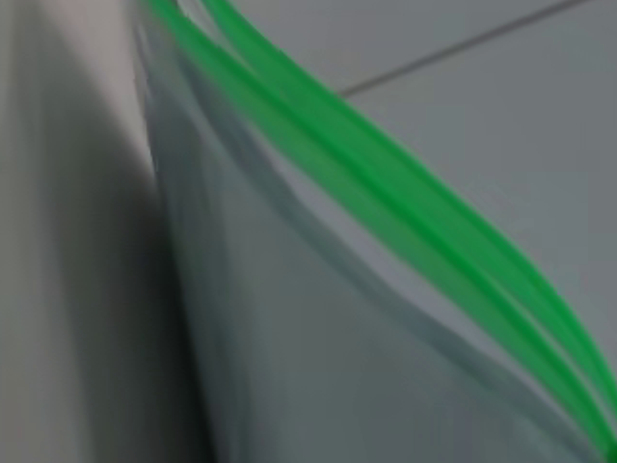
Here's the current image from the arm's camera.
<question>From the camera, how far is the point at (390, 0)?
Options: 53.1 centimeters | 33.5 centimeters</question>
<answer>53.1 centimeters</answer>
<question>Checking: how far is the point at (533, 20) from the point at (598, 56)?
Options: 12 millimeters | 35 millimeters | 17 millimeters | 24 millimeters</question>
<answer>35 millimeters</answer>
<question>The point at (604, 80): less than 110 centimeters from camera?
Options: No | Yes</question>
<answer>Yes</answer>
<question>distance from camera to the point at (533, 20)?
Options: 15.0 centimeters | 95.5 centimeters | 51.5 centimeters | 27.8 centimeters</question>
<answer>51.5 centimeters</answer>
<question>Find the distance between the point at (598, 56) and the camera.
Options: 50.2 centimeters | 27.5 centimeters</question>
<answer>50.2 centimeters</answer>
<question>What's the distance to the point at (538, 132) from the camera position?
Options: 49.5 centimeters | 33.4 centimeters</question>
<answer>49.5 centimeters</answer>
